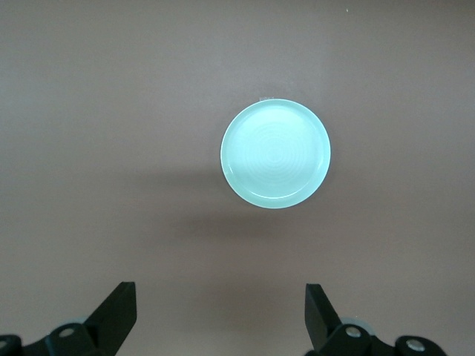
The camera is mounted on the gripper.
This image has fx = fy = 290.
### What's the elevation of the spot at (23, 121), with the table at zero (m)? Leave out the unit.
0.000

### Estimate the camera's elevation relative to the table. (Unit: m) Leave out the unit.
0.495

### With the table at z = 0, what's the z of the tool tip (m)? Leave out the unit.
0.346

